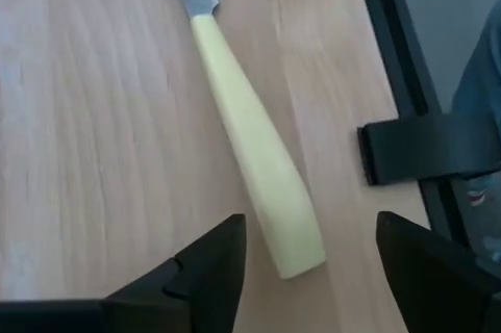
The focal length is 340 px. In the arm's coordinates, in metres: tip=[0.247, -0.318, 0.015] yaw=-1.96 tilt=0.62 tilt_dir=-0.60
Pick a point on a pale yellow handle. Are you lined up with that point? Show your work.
Pale yellow handle: at (253, 152)
Going straight down, the gripper lands at: (299, 227)
Offset right in the picture ≈ -0.017 m
Offset up in the picture ≈ 0.029 m
Picture right, in the arm's axes = (cos(yaw), sin(yaw)) = (cos(-1.96), sin(-1.96)) = (-0.379, -0.925)
Picture up, in the arm's axes = (-sin(yaw), cos(yaw)) = (0.925, -0.379)
Move = offset right * picture right + offset up * picture up = -0.017 * (-0.379, -0.925) + 0.029 * (0.925, -0.379) = (0.033, 0.005) m
Goal = tip + move = (0.247, -0.318) + (0.033, 0.005) = (0.280, -0.313) m
Length of the move = sqrt(0.033^2 + 0.005^2) = 0.033 m
Lined up (within 0.02 m)? 0.033 >= 0.02, so no
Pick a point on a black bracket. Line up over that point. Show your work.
Black bracket: at (431, 145)
Going straight down, the gripper lands at: (299, 227)
Offset right in the picture ≈ 0.054 m
Offset up in the picture ≈ 0.033 m
Picture right, in the arm's axes = (cos(yaw), sin(yaw)) = (cos(-1.96), sin(-1.96)) = (-0.379, -0.925)
Picture up, in the arm's axes = (-sin(yaw), cos(yaw)) = (0.925, -0.379)
Move = offset right * picture right + offset up * picture up = 0.054 * (-0.379, -0.925) + 0.033 * (0.925, -0.379) = (0.010, -0.062) m
Goal = tip + move = (0.247, -0.318) + (0.010, -0.062) = (0.257, -0.380) m
Length of the move = sqrt(0.010^2 + (-0.062)^2) = 0.063 m
Lined up to begin with (within 0.02 m)? 0.063 >= 0.02, so no
